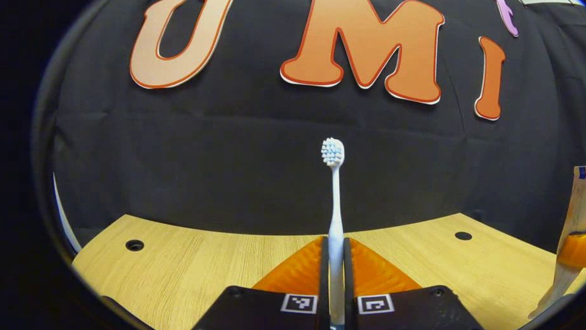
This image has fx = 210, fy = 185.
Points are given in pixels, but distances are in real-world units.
The point at <393, 105> is how far from the point at <233, 118>?
Answer: 13.7in
I want to know how far the point at <393, 105> is from the camera.
Answer: 15.8in
depth of the point at <233, 118>
Answer: 15.6in
Quick one: depth of the point at <373, 185>?
Answer: 18.5in
Could you work out the distance between the point at <360, 220> and the point at <373, 185>?
Answer: 4.7in
The point at <435, 126> to the point at <194, 261>, how far?
Answer: 27.5in
